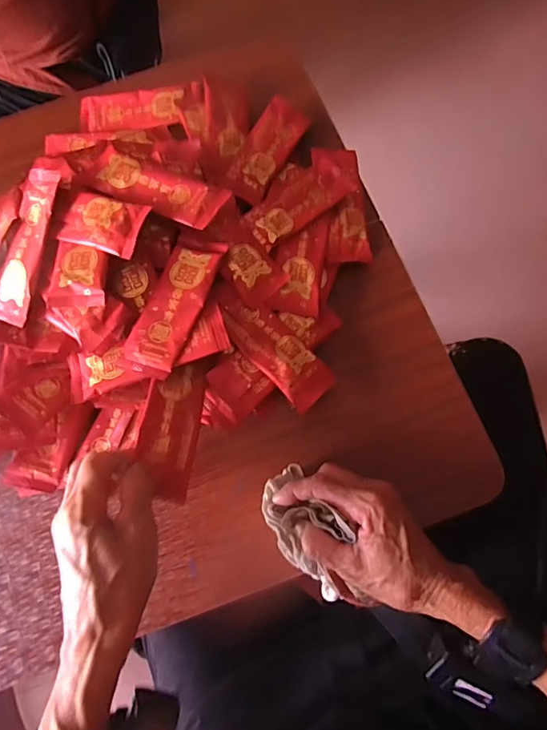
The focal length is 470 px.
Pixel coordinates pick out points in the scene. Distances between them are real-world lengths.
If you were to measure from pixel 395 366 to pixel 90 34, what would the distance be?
626 mm

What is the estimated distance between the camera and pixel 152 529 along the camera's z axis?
0.303 m

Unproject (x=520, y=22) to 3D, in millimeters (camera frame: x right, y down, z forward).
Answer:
(823, -1143, 1563)

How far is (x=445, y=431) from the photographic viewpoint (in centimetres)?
42.6

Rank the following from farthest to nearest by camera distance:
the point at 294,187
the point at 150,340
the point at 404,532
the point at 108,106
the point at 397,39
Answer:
the point at 397,39 > the point at 108,106 > the point at 294,187 > the point at 150,340 > the point at 404,532

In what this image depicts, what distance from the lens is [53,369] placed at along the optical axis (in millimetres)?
405

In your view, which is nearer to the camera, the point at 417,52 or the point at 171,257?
the point at 171,257

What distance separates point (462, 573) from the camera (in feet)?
1.107

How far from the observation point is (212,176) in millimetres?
471

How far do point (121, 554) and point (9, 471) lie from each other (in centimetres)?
17.2

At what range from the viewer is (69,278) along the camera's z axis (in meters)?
0.384

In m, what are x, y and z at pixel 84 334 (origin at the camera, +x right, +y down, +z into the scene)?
(-0.155, -0.025, 0.384)

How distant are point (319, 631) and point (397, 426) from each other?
0.207 metres

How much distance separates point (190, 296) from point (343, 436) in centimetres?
18.8

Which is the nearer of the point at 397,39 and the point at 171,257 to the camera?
the point at 171,257

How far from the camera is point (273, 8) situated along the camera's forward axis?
174.4cm

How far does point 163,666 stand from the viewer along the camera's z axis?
434 mm

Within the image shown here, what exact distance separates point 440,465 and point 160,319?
0.276 m

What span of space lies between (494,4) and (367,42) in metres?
0.449

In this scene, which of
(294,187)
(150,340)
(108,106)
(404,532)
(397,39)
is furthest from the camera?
(397,39)

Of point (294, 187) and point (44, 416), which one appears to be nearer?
point (44, 416)

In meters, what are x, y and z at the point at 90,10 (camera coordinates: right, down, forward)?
(-0.252, -0.487, 0.644)

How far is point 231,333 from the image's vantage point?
1.342 ft
